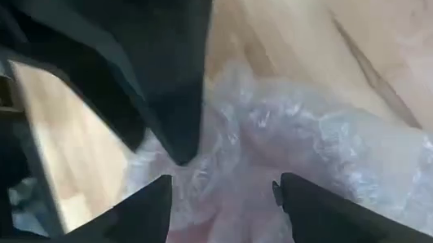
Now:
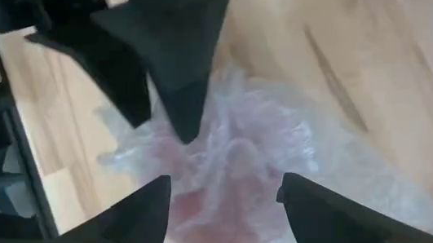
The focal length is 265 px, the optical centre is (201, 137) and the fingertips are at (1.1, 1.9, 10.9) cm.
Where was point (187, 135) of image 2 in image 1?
[180, 155]
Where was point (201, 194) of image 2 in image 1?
[210, 227]
